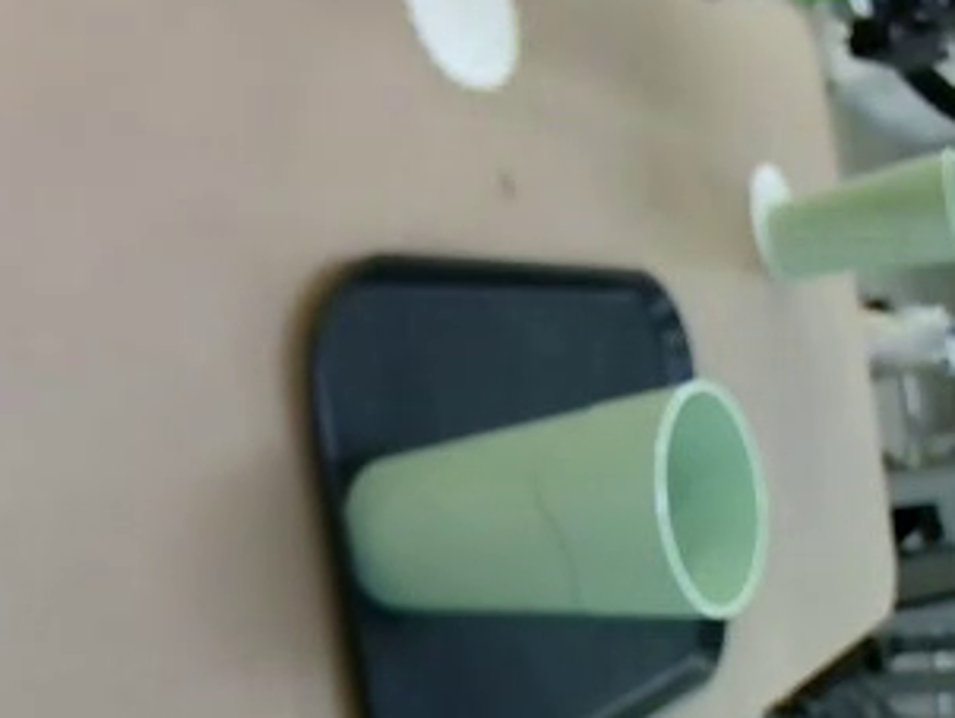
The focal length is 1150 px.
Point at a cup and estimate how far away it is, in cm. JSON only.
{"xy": [618, 507], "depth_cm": 39.0}
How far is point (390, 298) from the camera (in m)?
0.511
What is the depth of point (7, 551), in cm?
33.7
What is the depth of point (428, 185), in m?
0.545
